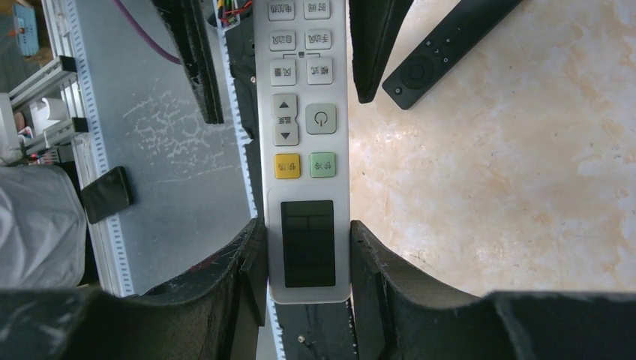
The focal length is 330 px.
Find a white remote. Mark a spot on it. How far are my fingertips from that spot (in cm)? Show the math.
Where the fingertips would meet: at (309, 227), depth ~ 14.9 cm
White remote: at (298, 25), depth ~ 12.1 cm
Forward = object depth - fingertip depth = 12.1 - 14.9 = -2.8 cm
Right of the fingertips ~ -0.3 cm
Down from the fingertips ~ -7.9 cm
Straight-line distance = sqrt(forward**2 + right**2 + down**2) = sqrt((-2.8)**2 + (-0.3)**2 + (-7.9)**2) = 8.4 cm
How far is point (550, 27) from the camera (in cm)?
27.0
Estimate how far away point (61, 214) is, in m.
0.817
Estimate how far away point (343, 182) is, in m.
0.129
